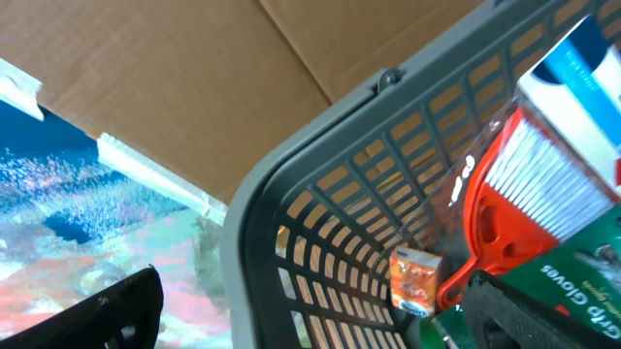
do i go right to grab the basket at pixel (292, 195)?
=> No
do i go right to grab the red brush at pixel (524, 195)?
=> Yes
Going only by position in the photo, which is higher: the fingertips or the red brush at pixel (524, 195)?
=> The red brush at pixel (524, 195)
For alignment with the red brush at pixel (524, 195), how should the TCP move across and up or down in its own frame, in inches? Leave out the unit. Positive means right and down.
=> (8.1, 3.2)
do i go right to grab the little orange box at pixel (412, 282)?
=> Yes
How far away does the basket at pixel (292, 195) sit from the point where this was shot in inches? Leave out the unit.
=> 10.0
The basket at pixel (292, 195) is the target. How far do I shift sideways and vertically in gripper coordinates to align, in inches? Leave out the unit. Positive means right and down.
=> (-0.6, 2.2)
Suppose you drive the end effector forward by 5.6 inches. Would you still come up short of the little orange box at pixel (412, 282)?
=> Yes
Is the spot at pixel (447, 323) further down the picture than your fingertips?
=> Yes
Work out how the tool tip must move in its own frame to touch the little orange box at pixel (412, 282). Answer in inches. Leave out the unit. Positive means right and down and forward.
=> (4.3, 7.3, 7.3)
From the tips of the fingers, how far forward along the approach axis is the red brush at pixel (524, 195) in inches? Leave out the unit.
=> 7.6
